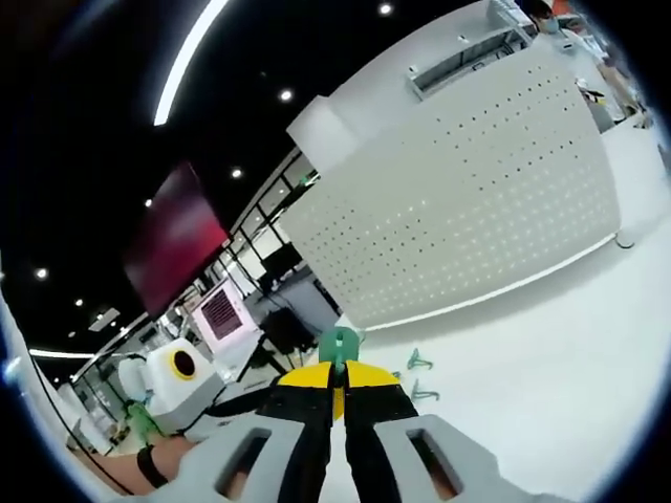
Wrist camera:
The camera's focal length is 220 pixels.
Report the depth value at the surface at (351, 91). 2292 mm
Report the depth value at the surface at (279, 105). 2586 mm
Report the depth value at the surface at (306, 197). 459 mm
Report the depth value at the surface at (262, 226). 4855 mm
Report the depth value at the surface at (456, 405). 222 mm
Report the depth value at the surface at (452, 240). 357 mm
